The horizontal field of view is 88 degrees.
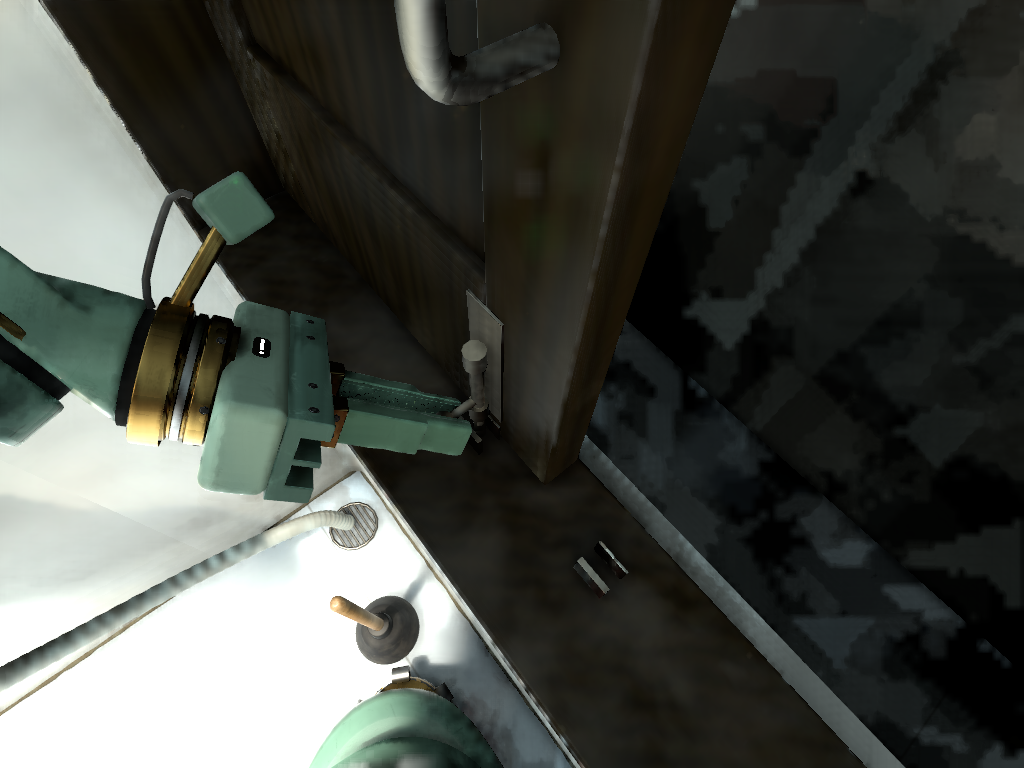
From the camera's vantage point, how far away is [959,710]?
110.5 cm

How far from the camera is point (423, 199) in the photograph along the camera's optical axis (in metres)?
0.268

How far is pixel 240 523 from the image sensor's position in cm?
115.6

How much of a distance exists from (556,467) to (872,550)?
128.6 centimetres

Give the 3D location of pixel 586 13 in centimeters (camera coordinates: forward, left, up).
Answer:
(11.8, -1.6, 8.2)

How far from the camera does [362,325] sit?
0.420 metres

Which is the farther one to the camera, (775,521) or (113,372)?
(775,521)

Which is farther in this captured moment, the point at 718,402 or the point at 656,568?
the point at 718,402

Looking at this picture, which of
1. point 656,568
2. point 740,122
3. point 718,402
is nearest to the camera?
point 656,568

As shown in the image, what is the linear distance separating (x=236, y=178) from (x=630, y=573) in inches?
11.84

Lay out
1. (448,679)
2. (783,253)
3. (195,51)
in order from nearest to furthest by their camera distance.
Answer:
(195,51) → (783,253) → (448,679)

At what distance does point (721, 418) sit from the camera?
1426 millimetres

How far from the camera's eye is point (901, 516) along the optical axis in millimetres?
1166

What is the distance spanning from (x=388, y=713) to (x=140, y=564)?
569mm

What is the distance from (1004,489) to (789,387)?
0.404 meters

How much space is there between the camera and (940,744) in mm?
1075

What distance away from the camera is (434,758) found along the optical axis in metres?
0.715

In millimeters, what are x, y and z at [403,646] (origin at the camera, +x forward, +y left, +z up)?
(1101, 224, -542)

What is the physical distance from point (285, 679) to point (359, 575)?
0.241m

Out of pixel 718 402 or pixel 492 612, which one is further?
pixel 718 402

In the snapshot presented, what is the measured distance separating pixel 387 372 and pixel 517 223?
0.768ft

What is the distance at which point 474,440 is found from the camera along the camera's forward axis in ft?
1.161

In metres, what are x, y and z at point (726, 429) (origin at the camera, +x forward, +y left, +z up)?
(1.410, -0.567, -0.120)
